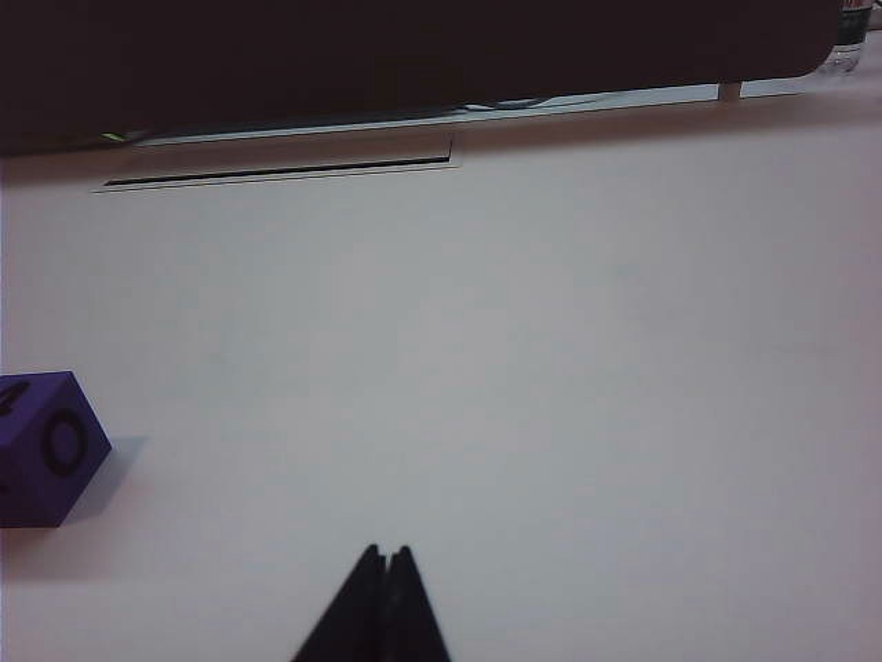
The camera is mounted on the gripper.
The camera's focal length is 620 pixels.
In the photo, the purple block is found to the left of the gripper.
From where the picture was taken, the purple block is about 27.7 cm away.
